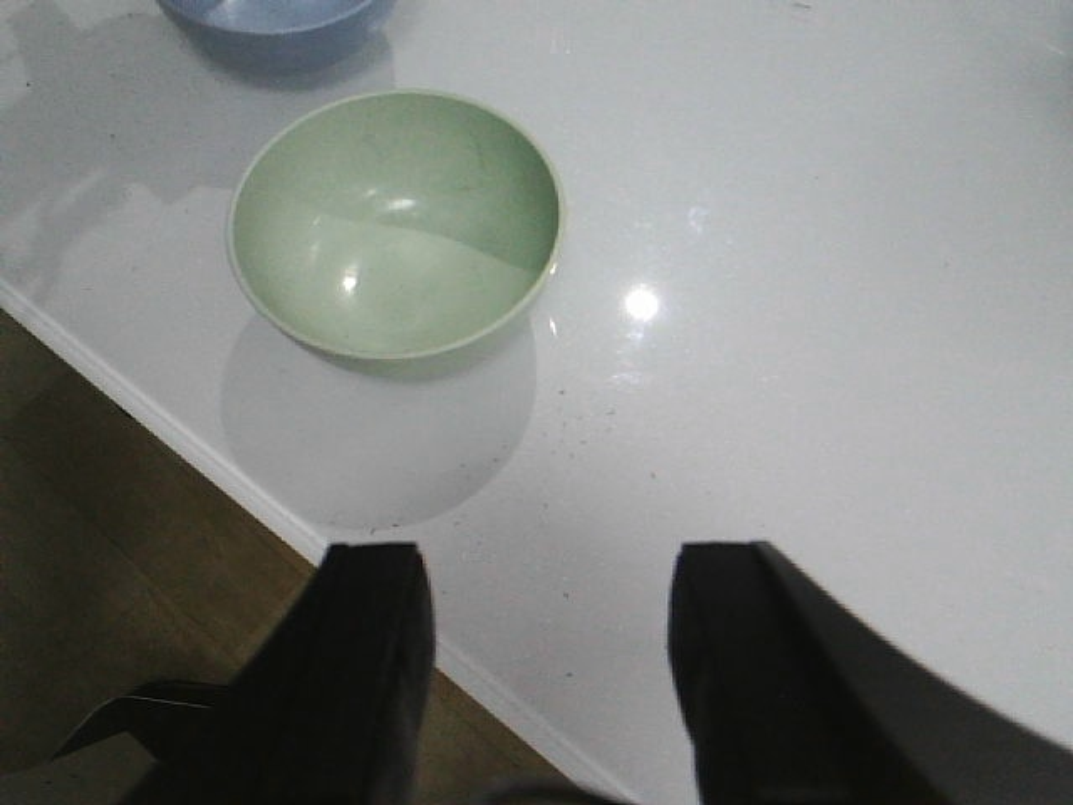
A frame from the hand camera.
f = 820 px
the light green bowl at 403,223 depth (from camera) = 0.380 metres.
